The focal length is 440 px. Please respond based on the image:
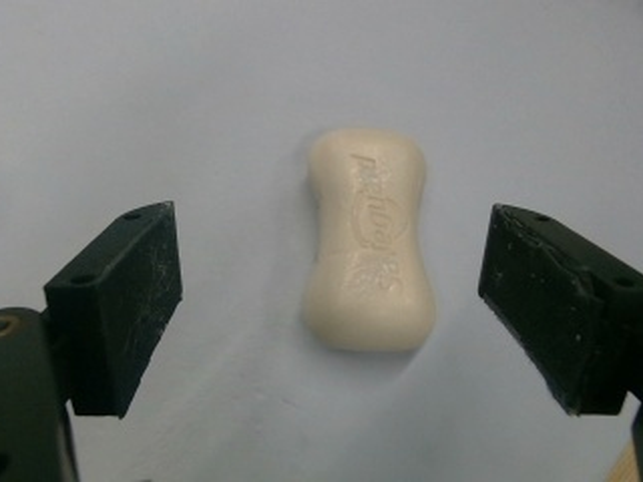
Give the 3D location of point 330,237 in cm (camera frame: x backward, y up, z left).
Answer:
(-17.2, 0.1, -0.3)

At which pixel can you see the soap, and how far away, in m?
(368, 239), 0.167 m

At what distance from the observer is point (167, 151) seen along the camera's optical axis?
20.3 cm

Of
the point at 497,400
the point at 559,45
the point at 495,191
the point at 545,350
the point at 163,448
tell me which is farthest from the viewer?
the point at 559,45

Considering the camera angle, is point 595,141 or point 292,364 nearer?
point 292,364

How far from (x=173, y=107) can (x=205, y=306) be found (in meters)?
0.101

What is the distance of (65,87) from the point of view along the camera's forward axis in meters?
0.207

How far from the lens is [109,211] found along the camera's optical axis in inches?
7.45

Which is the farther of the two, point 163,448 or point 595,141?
point 595,141

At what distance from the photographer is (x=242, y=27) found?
0.758ft

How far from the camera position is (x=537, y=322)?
3.43 inches

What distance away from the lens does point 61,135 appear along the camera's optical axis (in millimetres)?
198

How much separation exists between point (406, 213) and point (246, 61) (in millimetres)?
121

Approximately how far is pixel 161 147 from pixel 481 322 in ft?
0.548

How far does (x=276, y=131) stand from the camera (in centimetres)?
21.3

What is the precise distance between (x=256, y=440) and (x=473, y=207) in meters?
0.144

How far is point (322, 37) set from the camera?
235mm

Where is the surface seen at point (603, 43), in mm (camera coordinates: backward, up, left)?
(-260, 116, -165)
